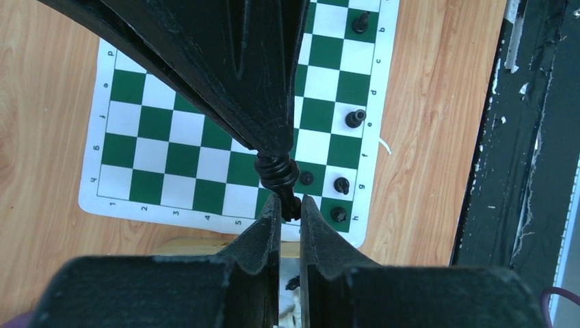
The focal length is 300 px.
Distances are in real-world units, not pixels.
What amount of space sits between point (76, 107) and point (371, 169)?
35.0 centimetres

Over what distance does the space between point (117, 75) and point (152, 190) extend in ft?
0.459

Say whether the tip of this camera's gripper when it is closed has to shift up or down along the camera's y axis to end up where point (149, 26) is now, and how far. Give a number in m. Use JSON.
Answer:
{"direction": "up", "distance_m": 0.051}

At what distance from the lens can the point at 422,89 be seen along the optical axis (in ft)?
1.136

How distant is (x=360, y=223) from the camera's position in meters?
0.345

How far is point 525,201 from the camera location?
0.347 m

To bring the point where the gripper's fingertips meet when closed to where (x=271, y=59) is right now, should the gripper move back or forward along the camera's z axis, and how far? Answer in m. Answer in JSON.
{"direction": "back", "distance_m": 0.052}

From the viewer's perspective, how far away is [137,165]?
13.39 inches

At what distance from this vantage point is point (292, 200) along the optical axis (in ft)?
0.430

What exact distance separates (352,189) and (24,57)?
0.408 meters

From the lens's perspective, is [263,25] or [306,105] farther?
[306,105]

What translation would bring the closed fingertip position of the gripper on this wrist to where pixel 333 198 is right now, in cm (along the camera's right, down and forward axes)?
(4.6, 1.9, 19.5)

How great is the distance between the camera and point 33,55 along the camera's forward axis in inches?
13.28

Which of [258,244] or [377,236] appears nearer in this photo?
[258,244]

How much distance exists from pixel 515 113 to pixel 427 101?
107 mm

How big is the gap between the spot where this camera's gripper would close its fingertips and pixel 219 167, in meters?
0.211

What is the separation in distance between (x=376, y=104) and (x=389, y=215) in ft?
0.431

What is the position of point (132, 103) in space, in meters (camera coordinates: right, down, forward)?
(-0.188, -0.073, 0.339)

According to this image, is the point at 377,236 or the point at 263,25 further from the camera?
the point at 377,236

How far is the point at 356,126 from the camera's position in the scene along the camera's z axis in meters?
0.339

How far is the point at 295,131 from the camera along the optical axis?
34.4 centimetres

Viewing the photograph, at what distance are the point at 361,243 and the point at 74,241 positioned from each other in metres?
0.334

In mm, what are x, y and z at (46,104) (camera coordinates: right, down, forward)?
(-287, -72, 338)

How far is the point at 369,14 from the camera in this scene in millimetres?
343

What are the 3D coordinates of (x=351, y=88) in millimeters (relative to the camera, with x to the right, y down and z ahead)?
(65, -91, 344)
